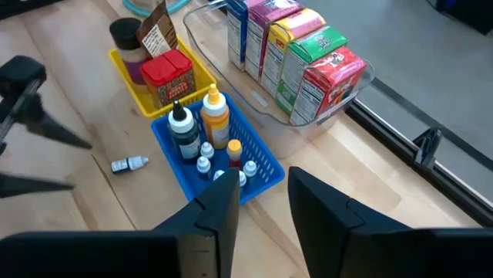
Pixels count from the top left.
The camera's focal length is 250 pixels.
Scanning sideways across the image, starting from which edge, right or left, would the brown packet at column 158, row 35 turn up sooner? Left.
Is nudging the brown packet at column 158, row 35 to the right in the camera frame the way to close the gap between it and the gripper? Yes.
